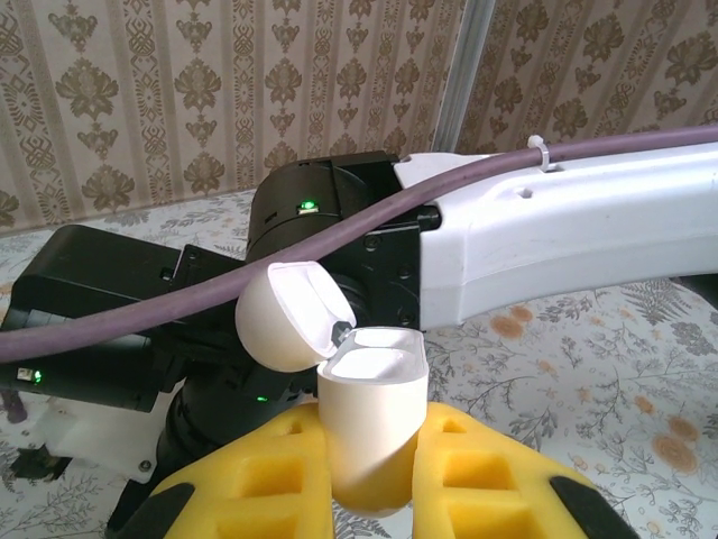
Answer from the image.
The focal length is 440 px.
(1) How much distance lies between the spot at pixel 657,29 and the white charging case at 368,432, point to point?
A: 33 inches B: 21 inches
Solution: A
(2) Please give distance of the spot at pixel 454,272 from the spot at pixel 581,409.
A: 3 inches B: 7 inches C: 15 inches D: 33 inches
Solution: C
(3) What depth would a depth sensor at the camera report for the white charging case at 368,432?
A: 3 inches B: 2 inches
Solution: A
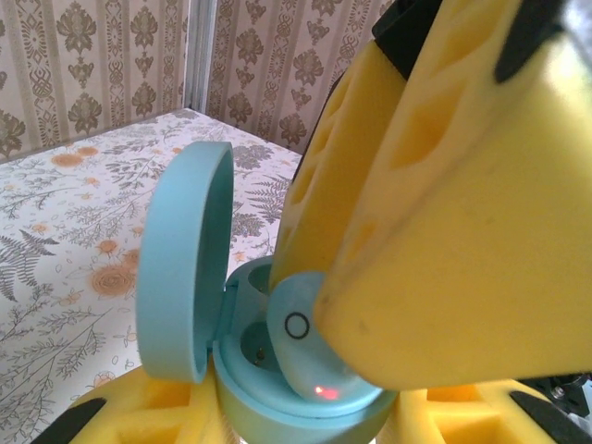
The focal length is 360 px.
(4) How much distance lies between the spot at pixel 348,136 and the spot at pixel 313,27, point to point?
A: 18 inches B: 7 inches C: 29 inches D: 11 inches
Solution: C
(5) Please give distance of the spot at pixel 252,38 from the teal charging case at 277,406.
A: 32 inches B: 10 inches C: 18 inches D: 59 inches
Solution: A
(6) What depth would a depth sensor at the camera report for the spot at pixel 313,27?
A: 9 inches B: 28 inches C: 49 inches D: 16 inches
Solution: B
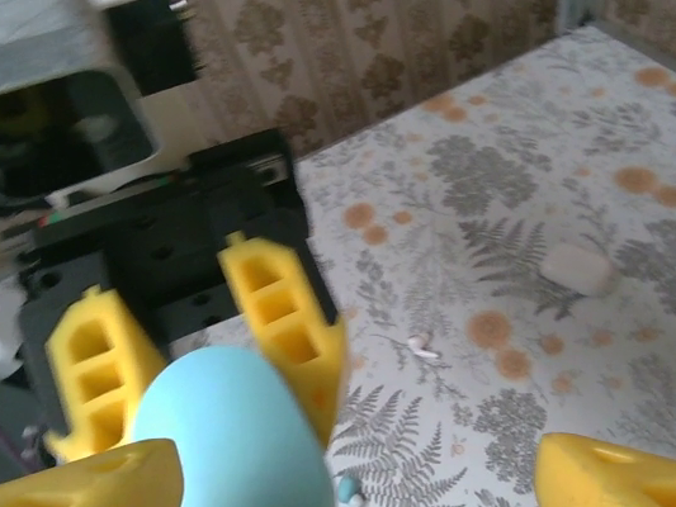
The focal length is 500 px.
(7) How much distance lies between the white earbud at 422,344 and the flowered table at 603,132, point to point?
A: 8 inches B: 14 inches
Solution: B
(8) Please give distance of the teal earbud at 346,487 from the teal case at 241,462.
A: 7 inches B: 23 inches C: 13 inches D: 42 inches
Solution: C
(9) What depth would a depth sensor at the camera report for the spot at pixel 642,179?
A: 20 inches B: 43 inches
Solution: A
